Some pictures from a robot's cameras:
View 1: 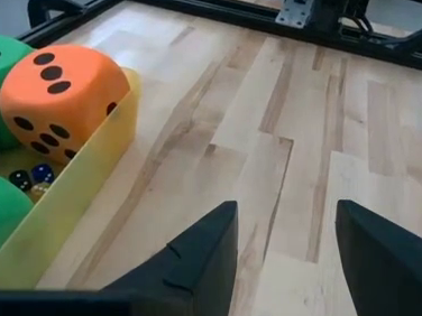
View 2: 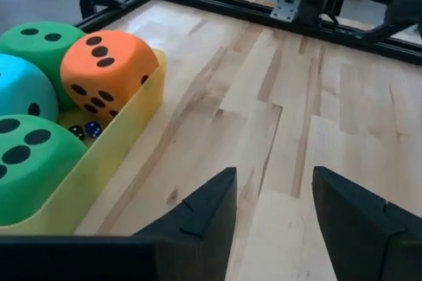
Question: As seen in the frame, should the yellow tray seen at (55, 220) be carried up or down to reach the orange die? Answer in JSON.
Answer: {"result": "up"}

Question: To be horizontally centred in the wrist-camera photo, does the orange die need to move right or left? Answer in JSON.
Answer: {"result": "right"}

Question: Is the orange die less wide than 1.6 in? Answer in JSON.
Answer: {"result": false}

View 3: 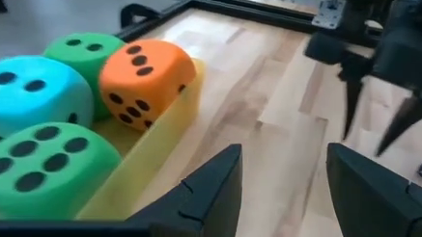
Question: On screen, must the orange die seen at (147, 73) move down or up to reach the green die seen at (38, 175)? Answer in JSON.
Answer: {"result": "down"}

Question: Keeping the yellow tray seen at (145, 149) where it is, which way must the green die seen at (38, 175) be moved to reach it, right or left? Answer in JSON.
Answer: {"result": "right"}

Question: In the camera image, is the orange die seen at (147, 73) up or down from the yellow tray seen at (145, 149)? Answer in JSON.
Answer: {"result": "up"}

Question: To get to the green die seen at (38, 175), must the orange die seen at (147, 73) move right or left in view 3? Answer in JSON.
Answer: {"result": "left"}

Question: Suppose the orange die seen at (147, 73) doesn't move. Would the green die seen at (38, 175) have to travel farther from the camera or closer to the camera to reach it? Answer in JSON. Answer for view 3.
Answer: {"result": "farther"}

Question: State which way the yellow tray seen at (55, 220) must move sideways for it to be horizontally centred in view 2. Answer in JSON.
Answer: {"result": "right"}

